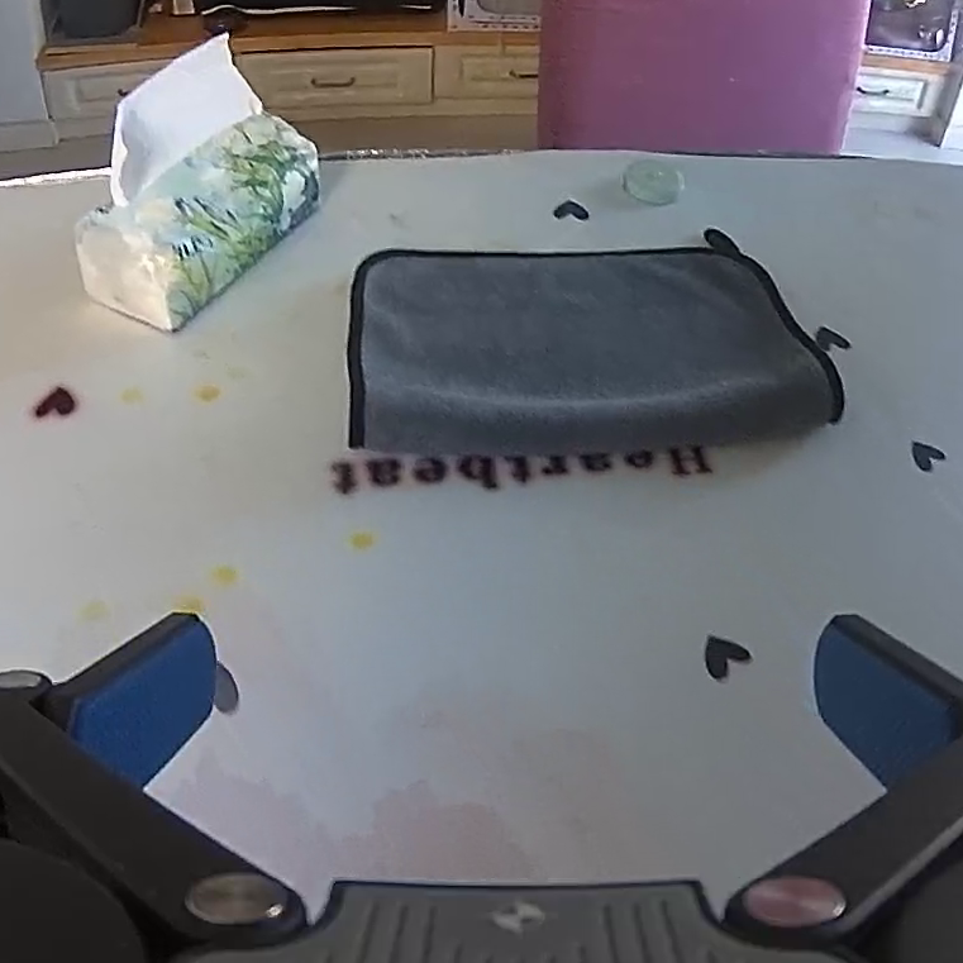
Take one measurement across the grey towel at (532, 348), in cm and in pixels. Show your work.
Physical size ≈ 29.9 cm
Endpoints: (348, 360), (804, 332)
Apparent size = √((804 - 348)² + (360 - 332)²) = 457 px
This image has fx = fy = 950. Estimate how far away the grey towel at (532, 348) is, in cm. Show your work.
Depth = focal length × physical size / apparent size = 950 × 29.9 / 457 = 62.2 cm
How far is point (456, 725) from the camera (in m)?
0.423
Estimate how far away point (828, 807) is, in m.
0.400
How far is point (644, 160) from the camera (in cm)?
79.2
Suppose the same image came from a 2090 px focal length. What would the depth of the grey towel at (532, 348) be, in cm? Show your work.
Depth = focal length × physical size / apparent size = 2090 × 29.9 / 457 = 136.7 cm
